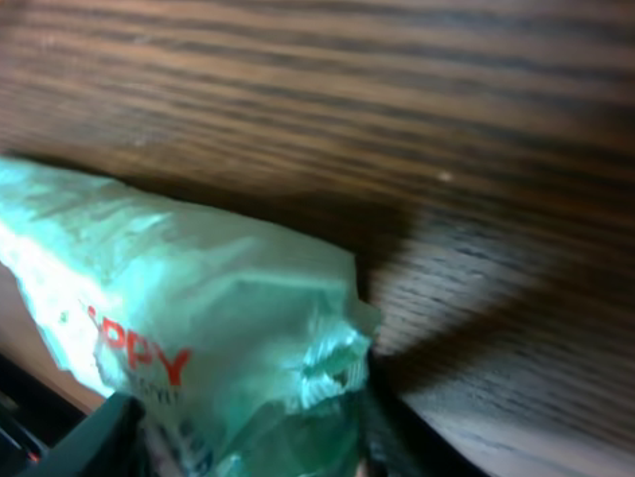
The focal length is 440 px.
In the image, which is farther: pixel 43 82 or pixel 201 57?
pixel 43 82

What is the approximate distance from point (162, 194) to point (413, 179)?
5.7cm

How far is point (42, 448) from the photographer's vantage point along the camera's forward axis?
273 mm

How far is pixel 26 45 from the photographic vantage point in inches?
3.36

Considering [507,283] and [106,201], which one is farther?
[106,201]

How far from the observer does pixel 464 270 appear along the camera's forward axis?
69 mm

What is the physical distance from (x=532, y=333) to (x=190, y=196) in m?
0.067

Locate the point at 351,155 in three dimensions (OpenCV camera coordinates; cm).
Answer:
(0.5, -1.2, 6.6)

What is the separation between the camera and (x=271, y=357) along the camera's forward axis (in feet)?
0.226

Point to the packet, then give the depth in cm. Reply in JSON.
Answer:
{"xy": [166, 307], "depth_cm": 6.8}

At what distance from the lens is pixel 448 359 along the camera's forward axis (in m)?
0.083

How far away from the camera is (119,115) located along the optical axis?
3.34 inches

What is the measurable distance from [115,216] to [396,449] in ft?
0.218

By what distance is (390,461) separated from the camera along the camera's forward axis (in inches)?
2.91

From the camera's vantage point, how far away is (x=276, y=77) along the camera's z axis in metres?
0.064

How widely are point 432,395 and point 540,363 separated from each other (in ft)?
0.081

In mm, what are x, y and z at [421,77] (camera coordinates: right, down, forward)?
(13, -20, 55)
